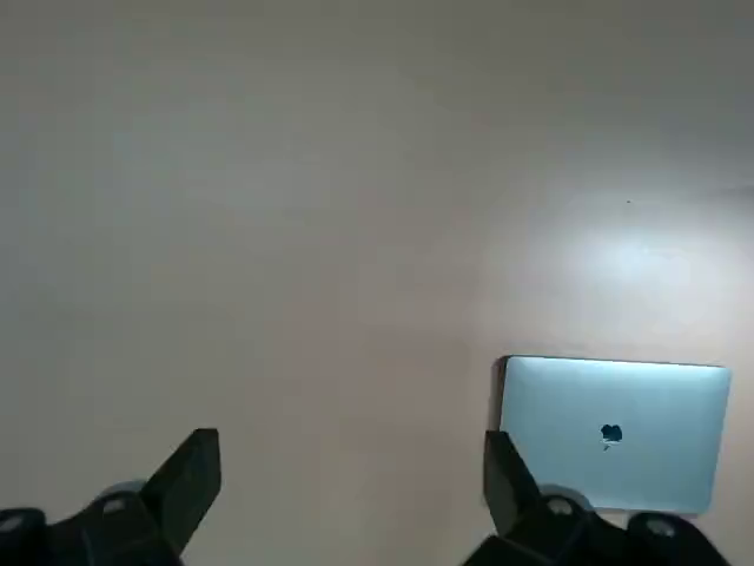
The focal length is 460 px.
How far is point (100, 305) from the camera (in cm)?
60.6
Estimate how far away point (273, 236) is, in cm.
59.4
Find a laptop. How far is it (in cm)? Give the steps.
Position in the image: (624, 433)
Edges: (499, 427), (719, 441)
Size in the image = sqrt((719 - 499)^2 + (441 - 427)^2) = 220 px
Real size ≈ 30.1 cm
Distance from the camera = focal length * real size / size in the image = 460 * 30.1 / 220 = 62.9 cm
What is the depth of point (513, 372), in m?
0.604
